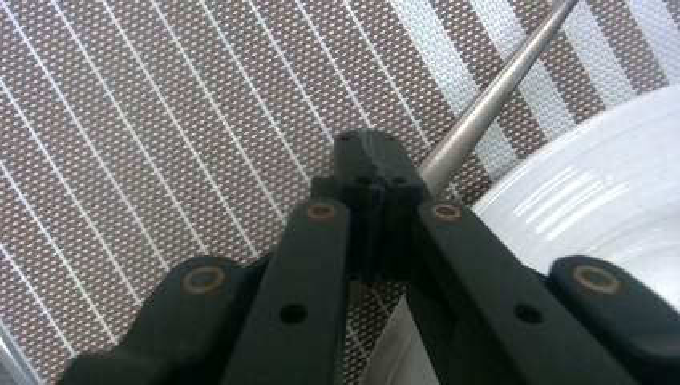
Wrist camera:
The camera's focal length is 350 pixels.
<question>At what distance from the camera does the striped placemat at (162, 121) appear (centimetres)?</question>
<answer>Estimated at 10.1 centimetres.</answer>
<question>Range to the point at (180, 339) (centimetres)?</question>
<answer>Somewhere near 5.1 centimetres.</answer>
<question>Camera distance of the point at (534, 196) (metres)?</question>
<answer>Roughly 0.075 metres.</answer>
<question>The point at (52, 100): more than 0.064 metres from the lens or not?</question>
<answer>yes</answer>
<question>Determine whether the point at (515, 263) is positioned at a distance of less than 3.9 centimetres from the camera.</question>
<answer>no</answer>
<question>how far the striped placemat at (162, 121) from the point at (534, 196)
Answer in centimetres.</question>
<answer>~10.0 centimetres</answer>
